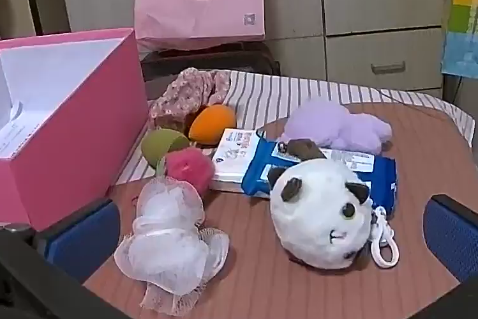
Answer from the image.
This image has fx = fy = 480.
Cropping in from just one edge, from which edge, top or bottom, would the panda plush at x=321, y=208 survive longer than the lilac plush at x=325, y=122?
Top.
Should a rope on the pink box at x=70, y=96 be pulled leftwards to centre it in the frame?
No.
If the arm drove the camera straight at either of the panda plush at x=321, y=208 or the lilac plush at x=325, y=122 at the same speed, which would leave less time to stop before impact?
The panda plush.
